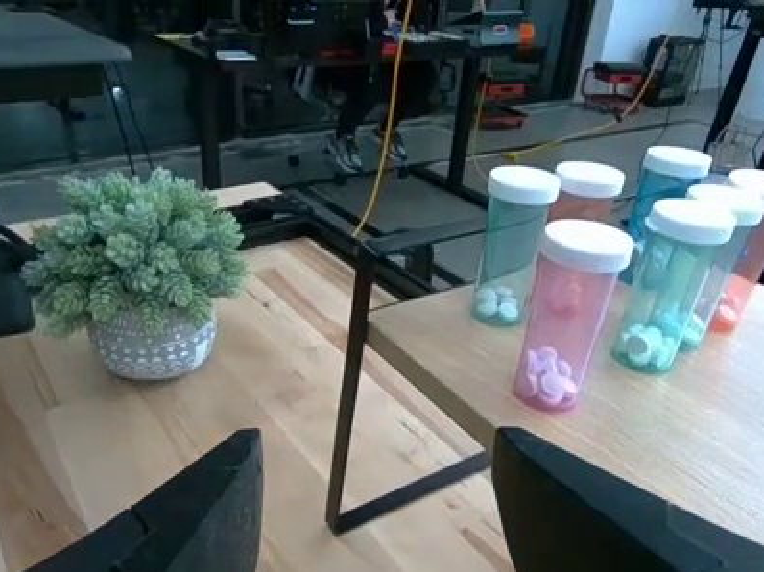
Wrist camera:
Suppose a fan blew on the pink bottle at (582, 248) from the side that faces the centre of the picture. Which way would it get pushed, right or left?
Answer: right
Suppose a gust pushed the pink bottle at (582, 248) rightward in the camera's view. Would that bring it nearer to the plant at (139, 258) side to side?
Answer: no
